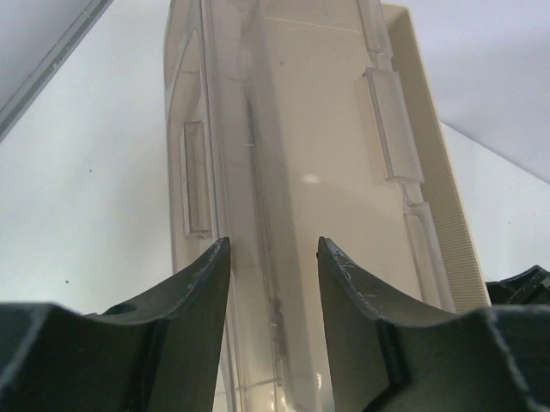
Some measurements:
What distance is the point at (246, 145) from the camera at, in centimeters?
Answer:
17.0 cm
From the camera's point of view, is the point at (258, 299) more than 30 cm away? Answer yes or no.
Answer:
no
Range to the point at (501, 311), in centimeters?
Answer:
3.4 cm
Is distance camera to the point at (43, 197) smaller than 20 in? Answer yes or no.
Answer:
yes
